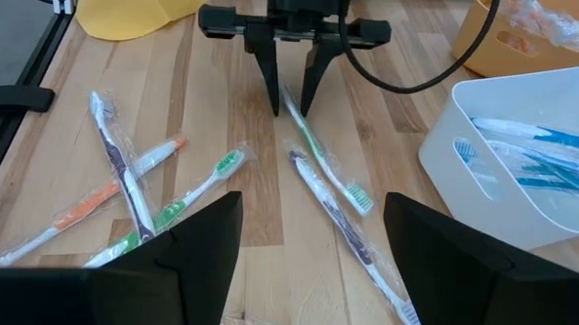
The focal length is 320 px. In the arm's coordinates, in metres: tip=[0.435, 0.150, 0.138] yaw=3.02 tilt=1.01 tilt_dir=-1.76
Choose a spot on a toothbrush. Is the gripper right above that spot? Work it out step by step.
Toothbrush: at (315, 186)
Going straight down, the gripper lands at: (276, 300)
Error right in the picture ≈ 0.033 m
Error up in the picture ≈ 0.093 m
Picture right, in the arm's axes = (cos(yaw), sin(yaw)) = (cos(3.02), sin(3.02)) = (-0.993, 0.121)
Picture up, in the arm's axes = (-sin(yaw), cos(yaw)) = (-0.121, -0.993)
Move = error right × picture right + error up × picture up = 0.033 × (-0.993, 0.121) + 0.093 × (-0.121, -0.993) = (-0.044, -0.088) m
Target = tip + move = (0.435, 0.150) + (-0.044, -0.088) = (0.391, 0.062) m
Distance to move = √((-0.044)² + (-0.088)²) = 0.098 m
Lined up (within 0.02 m)? 0.098 ≥ 0.02, so no
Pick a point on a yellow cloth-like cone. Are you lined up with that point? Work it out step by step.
Yellow cloth-like cone: at (131, 3)
Going straight down, the gripper lands at: (276, 300)
Error right in the picture ≈ -0.178 m
Error up in the picture ≈ 0.307 m
Picture right, in the arm's axes = (cos(yaw), sin(yaw)) = (cos(3.02), sin(3.02)) = (-0.993, 0.121)
Picture up, in the arm's axes = (-sin(yaw), cos(yaw)) = (-0.121, -0.993)
Move = error right × picture right + error up × picture up = -0.178 × (-0.993, 0.121) + 0.307 × (-0.121, -0.993) = (0.140, -0.326) m
Target = tip + move = (0.435, 0.150) + (0.140, -0.326) = (0.575, -0.176) m
Distance to move = √(0.140² + (-0.326)²) = 0.355 m
Lined up (within 0.02 m)? 0.355 ≥ 0.02, so no
